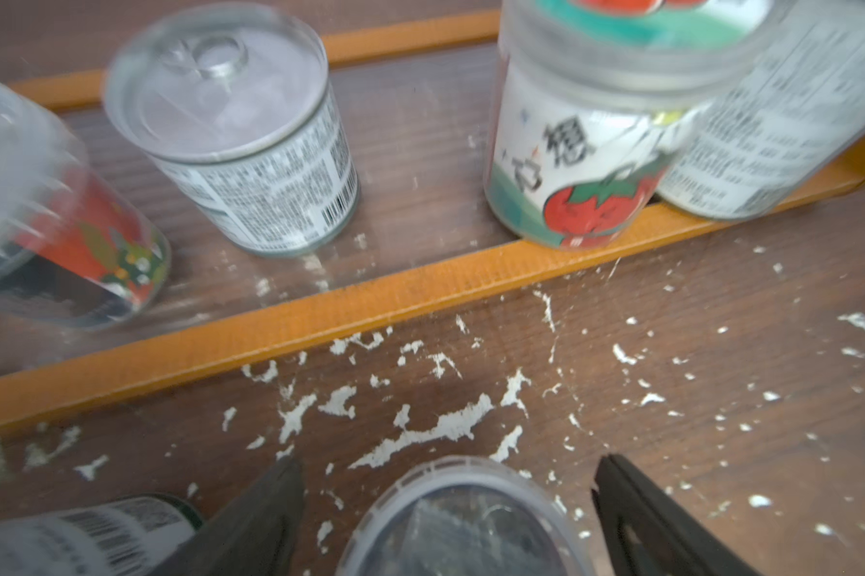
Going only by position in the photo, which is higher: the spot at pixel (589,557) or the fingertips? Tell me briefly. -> The fingertips are higher in the photo.
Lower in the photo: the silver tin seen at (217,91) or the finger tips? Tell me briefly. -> The finger tips are lower in the photo.
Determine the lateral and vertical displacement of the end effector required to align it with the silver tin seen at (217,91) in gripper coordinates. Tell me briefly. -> Go 8.4 cm to the left and 9.4 cm up.
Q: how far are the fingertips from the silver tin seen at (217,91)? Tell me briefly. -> About 14.6 cm straight-line.
